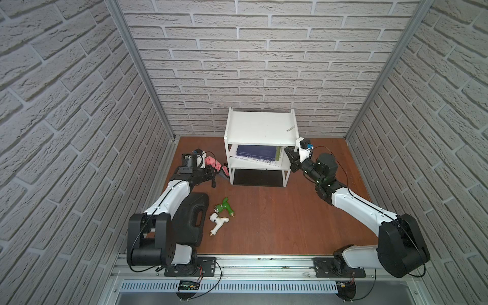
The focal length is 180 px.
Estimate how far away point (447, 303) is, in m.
0.638
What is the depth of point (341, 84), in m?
0.983
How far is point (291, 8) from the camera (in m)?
0.724
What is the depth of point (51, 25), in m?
0.495
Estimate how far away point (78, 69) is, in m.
0.570
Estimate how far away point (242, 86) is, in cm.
98.8
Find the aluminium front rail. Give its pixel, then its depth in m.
(241, 268), 0.770 m
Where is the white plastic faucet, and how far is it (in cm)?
(218, 221), 86.0 cm
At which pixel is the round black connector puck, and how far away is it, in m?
(347, 290), 0.712 m
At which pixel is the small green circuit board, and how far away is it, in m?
(183, 284), 0.734 m
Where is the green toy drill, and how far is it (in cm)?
(218, 208), 88.3 cm
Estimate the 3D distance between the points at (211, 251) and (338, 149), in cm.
95.1
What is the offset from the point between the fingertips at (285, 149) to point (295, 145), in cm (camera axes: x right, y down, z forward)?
2.2, -1.1, -10.1
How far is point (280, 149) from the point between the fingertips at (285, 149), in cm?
10.4
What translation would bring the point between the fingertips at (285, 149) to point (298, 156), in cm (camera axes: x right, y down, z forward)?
3.3, 3.0, -9.5
